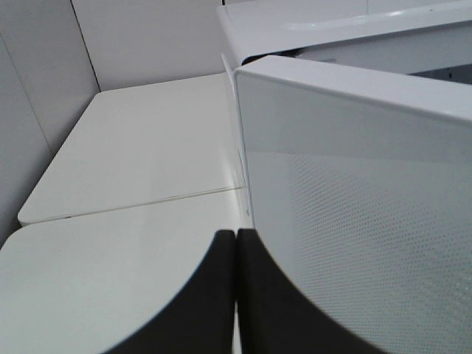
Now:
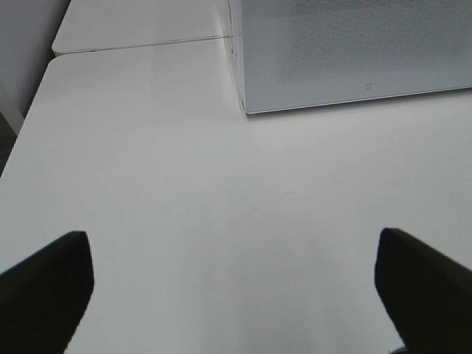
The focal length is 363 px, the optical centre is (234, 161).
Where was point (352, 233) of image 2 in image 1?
out of view
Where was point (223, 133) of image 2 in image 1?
out of view
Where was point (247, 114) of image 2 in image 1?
hidden
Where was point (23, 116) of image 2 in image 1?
out of view
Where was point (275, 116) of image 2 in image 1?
hidden
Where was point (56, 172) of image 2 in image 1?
out of view
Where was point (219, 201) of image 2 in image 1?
out of view
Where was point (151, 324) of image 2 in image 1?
out of view
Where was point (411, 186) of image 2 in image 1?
out of view
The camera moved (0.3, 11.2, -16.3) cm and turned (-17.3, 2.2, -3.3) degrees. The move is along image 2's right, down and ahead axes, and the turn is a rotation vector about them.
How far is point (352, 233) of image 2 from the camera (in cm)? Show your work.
In image 1: out of view, so can't triangulate
Estimated depth ≈ 39.2 cm
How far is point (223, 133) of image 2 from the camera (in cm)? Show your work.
In image 1: out of view, so can't triangulate
Estimated depth ≈ 51.0 cm
